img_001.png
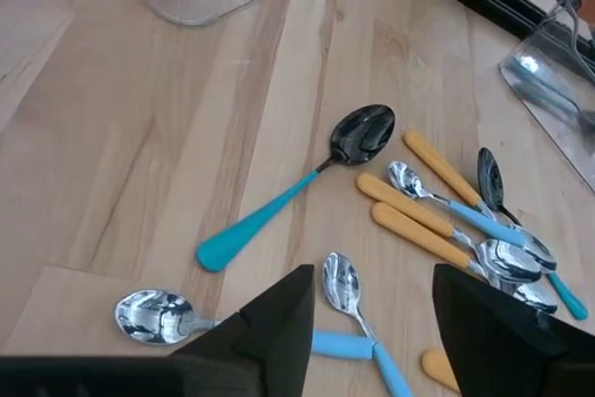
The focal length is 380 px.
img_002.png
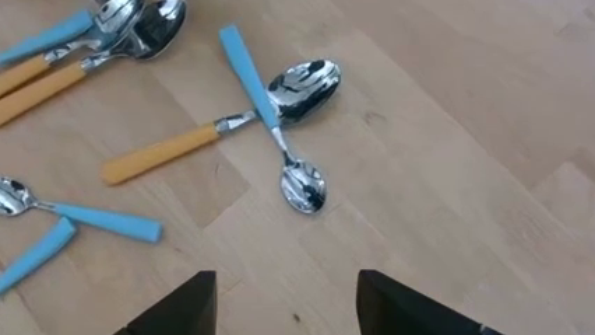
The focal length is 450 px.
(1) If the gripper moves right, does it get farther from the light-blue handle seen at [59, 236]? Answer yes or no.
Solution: yes
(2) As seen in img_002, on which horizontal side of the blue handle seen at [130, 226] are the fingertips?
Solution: right
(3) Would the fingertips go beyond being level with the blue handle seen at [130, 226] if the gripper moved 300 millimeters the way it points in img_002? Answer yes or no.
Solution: yes
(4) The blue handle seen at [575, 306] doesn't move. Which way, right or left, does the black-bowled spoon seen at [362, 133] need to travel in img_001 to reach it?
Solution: right
